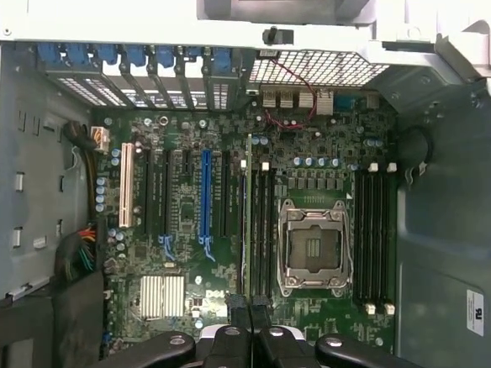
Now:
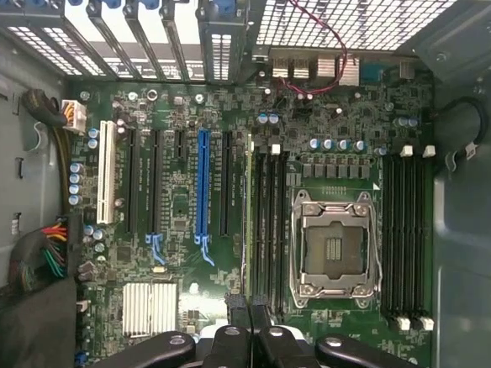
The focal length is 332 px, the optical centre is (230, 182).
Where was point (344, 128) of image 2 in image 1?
[322, 147]
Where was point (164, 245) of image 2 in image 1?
[173, 245]
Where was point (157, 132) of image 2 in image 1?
[168, 152]
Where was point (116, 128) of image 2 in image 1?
[134, 148]
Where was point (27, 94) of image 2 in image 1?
[67, 125]
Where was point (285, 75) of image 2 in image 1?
[273, 105]
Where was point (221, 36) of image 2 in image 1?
[220, 84]
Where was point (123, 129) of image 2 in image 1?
[140, 150]
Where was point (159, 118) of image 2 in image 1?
[169, 140]
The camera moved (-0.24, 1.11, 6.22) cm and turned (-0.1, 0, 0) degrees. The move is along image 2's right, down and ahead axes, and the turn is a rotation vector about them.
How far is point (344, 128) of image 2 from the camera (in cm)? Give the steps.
Match in image 1: (322, 147)
Lens distortion: small
Without the rotation = (322, 147) rotated by (0.1, 0, 0) degrees = (322, 146)
Shift in x = 322 - 344 = -22 px
Pixels from centre = 322 - 230 = 92 px
Depth = (focal length * move right - pixels from centre * move ahead) / shift = (332 * (-0.24) - 92 * 6.22) / (-22) = (-79.68 - 572.24) / (-22) = -651.92 / (-22) = 29.6 cm
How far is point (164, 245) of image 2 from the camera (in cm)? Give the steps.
Match in image 1: (173, 245)
Lens distortion: small
Without the rotation = (173, 245) rotated by (0.1, 0, 0) degrees = (173, 244)
Shift in x = 173 - 164 = 9 px, too small to triangulate
Estimated depth: about 28.9 cm
